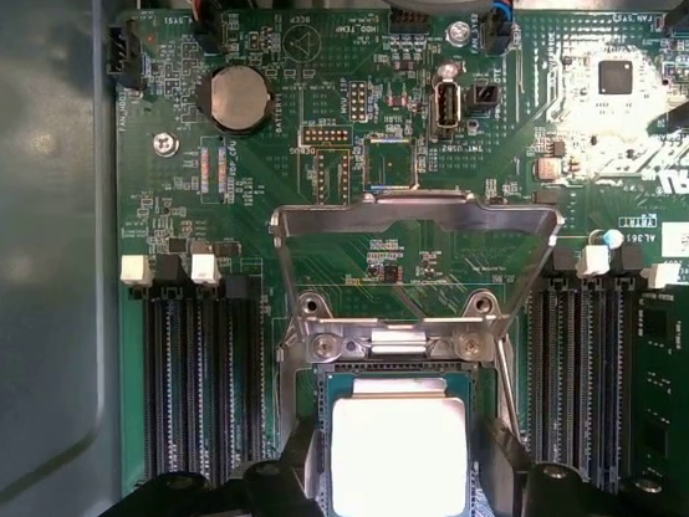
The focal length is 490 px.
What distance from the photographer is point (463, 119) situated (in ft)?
0.52

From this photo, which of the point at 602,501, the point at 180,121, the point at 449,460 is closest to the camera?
the point at 602,501

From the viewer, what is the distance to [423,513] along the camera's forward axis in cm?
13.8

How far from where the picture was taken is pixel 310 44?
0.529 ft

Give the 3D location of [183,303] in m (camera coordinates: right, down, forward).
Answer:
(-0.051, 0.014, 0.155)

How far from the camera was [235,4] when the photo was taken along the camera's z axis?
0.16 m

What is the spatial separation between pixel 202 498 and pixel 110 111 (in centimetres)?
12.5

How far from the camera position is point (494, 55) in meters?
0.16

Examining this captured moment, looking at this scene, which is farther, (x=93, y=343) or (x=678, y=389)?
(x=93, y=343)

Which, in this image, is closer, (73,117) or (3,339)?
(3,339)

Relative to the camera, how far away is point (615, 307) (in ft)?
0.50

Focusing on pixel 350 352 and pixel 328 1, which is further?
pixel 328 1

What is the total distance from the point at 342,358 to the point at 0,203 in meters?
0.10

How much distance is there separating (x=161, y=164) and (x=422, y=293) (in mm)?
95

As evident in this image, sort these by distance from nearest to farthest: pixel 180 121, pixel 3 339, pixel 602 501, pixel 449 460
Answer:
pixel 602 501, pixel 3 339, pixel 449 460, pixel 180 121

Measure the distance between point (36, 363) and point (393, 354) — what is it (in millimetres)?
97

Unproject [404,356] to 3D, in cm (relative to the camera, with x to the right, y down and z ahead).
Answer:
(1.9, 3.1, 15.2)

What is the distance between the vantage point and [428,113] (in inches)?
6.29

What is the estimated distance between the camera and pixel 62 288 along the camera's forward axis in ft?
0.45

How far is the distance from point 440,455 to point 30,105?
0.14 m

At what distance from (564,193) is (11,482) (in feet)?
0.57

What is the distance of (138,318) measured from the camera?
0.16 meters

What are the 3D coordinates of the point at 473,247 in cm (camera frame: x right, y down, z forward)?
(4.2, -0.3, 15.9)
